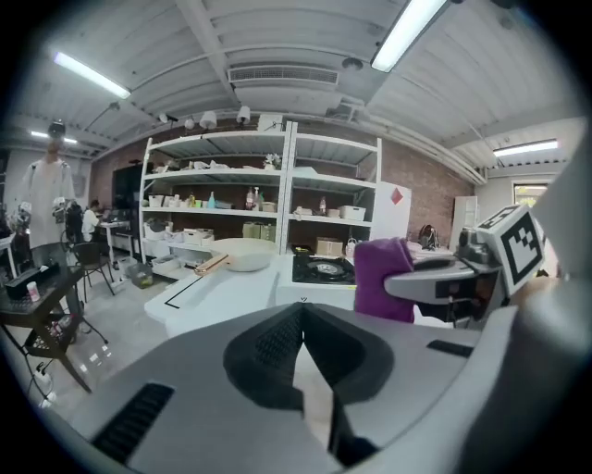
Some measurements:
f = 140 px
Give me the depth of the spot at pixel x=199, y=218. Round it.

195 centimeters.

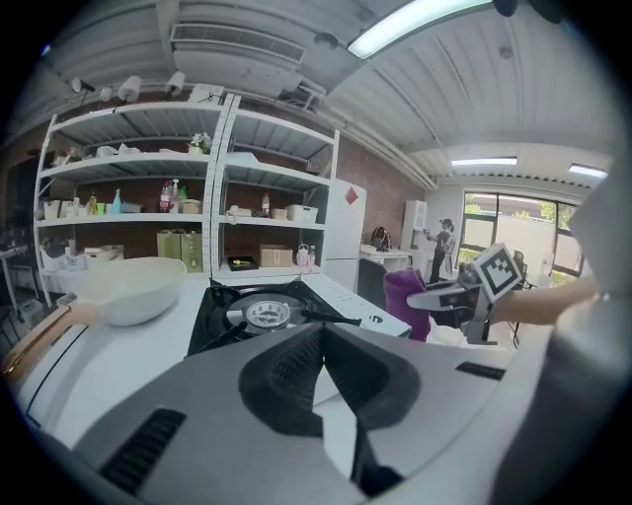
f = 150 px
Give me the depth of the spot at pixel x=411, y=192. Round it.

339 centimeters.

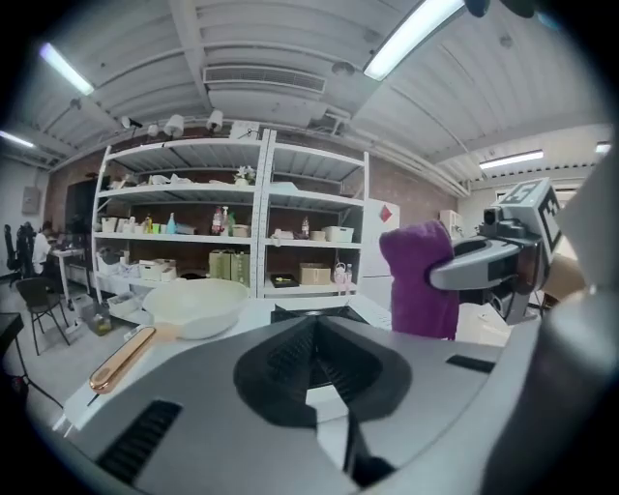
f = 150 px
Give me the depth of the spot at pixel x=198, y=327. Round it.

25 centimeters.

